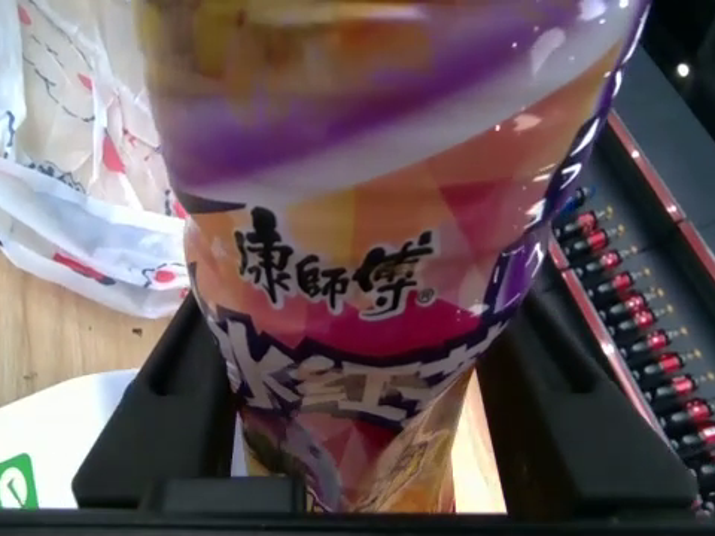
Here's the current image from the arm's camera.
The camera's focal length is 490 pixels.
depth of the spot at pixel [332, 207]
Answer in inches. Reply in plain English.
In camera coordinates, the spot at pixel [332, 207] has a depth of 2.3 inches.
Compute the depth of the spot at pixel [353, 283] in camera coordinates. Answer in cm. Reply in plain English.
The camera is separated from the spot at pixel [353, 283] by 6.5 centimetres.
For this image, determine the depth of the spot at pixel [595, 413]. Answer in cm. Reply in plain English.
Relative to the camera, the spot at pixel [595, 413] sits at a depth of 7.9 centimetres.
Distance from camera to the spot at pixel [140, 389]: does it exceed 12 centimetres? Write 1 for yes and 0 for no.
0
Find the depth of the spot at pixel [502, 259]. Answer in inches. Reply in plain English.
In this image, the depth of the spot at pixel [502, 259] is roughly 2.7 inches.
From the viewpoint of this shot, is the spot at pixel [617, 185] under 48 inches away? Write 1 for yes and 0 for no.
0
